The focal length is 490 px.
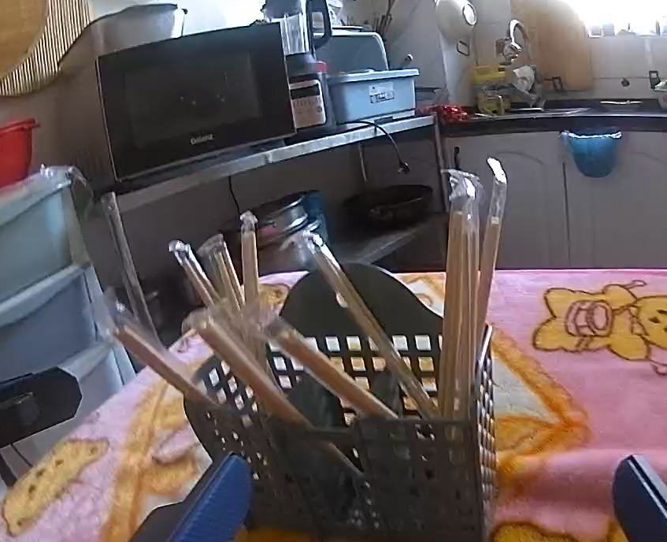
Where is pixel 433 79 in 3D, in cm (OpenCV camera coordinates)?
(37.6, -79.1, 184.8)

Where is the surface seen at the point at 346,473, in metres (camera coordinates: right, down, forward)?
(0.005, 0.112, 0.255)

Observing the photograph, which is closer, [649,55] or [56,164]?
[56,164]

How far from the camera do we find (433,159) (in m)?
1.663

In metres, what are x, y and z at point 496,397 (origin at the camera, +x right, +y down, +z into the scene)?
(0.137, 0.107, 0.385)

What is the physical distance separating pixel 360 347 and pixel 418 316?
1.82 inches

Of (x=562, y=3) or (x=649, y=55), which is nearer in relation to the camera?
(x=649, y=55)

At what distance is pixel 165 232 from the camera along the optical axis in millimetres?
1316

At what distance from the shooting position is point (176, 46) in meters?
0.861

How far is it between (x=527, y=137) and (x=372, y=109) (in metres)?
0.505

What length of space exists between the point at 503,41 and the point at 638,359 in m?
1.595

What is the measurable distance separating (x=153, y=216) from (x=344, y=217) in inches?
27.30

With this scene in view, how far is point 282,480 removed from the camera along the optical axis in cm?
27.4

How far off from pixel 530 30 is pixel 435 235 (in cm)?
99.2

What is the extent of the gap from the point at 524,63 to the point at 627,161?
0.648 meters

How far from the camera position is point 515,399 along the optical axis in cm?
37.6

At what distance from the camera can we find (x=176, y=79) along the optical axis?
879mm

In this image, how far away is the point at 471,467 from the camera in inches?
8.54

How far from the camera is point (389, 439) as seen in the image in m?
0.229

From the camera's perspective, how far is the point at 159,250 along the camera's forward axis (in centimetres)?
129.9

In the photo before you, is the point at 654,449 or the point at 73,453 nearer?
the point at 654,449

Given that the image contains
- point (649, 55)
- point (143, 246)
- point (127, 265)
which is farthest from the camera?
point (649, 55)

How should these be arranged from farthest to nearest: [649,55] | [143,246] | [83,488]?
[649,55] → [143,246] → [83,488]
